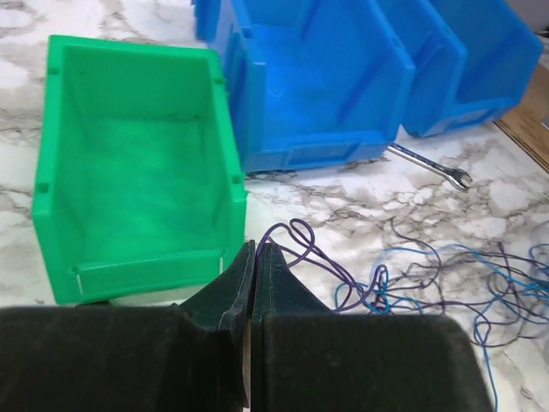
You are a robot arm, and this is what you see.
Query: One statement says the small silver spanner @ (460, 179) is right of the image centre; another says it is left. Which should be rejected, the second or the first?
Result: the second
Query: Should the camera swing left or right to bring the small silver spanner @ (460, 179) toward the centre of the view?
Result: right
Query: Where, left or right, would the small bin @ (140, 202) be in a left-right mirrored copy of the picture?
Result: right
